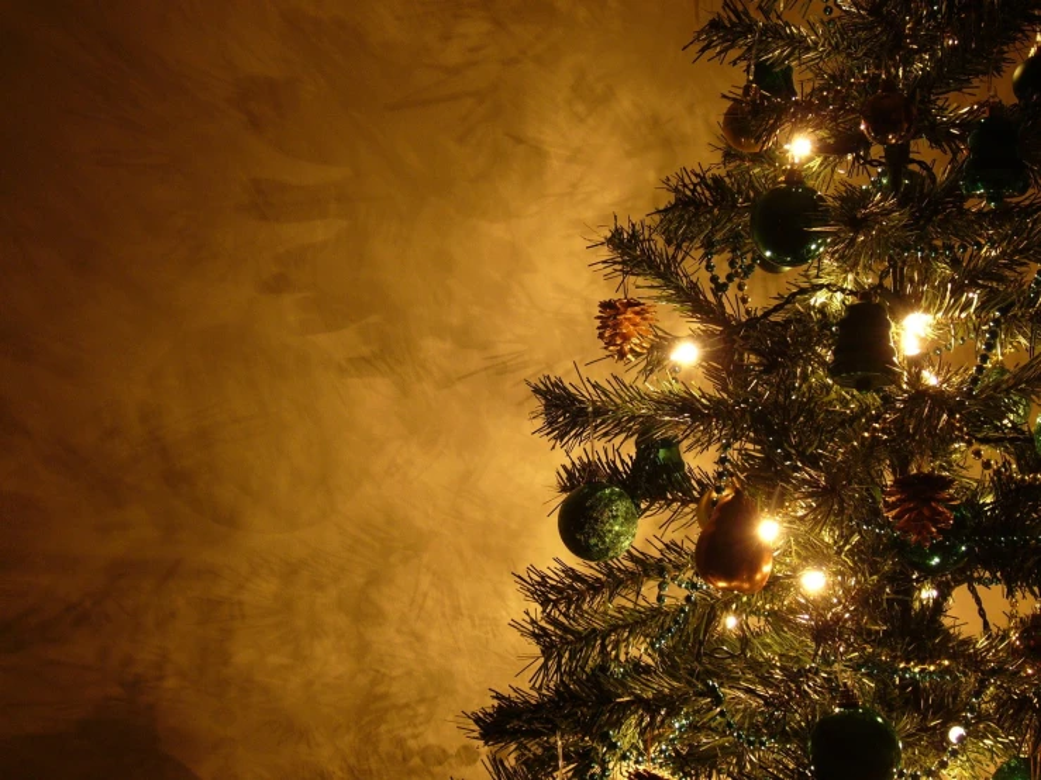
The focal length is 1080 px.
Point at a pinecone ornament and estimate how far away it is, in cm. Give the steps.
Location: (920, 506)
Edges: (920, 472), (920, 544)
Size in pixels = 544 − 472 = 72 px
True size ≈ 5.2 cm
Depth = focal length × true size ÷ size in pixels = 1080 × 5.2 ÷ 72 = 78.0 cm
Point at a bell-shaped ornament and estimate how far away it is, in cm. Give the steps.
Location: (864, 349)
Edges: (862, 392), (867, 302)
Size in pixels = √((867 − 862)² + (392 − 302)²) = 90 px
True size ≈ 6.8 cm
Depth = focal length × true size ÷ size in pixels = 1080 × 6.8 ÷ 90 = 81.6 cm
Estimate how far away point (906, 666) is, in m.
0.815
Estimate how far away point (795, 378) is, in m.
0.887
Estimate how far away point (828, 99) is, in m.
0.893
